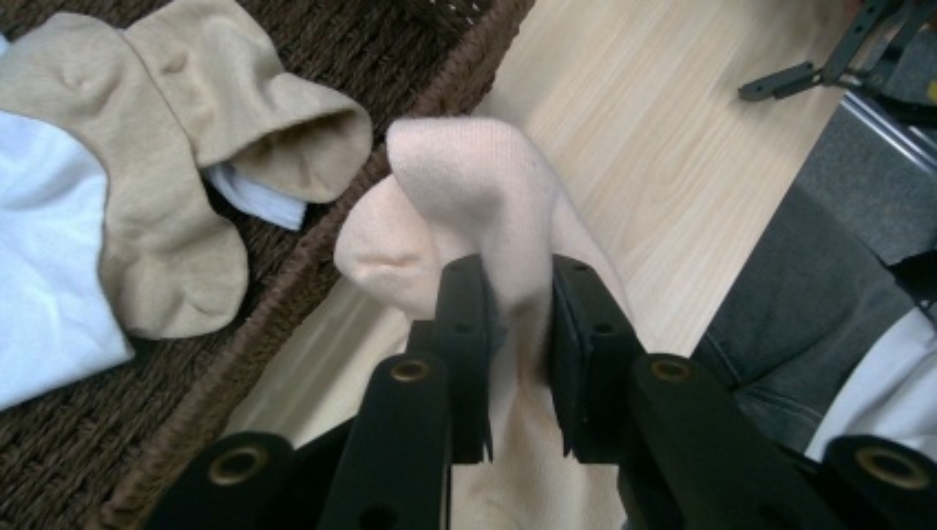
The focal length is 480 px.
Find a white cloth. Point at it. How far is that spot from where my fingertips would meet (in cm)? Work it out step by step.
Where the fingertips would meet: pixel (509, 296), depth: about 11.4 cm
White cloth: pixel (45, 255), depth: about 21.0 cm
Ahead = object depth - fingertip depth = 21.0 - 11.4 = 9.6 cm
Right of the fingertips: about -19.7 cm
Down from the fingertips: about -1.2 cm
Distance = sqrt(ahead^2 + right^2 + down^2) = sqrt(9.6^2 + (-19.7)^2 + (-1.2)^2) = 21.9 cm
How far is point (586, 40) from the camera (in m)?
0.30
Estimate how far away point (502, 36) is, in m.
0.18
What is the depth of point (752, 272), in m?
0.41
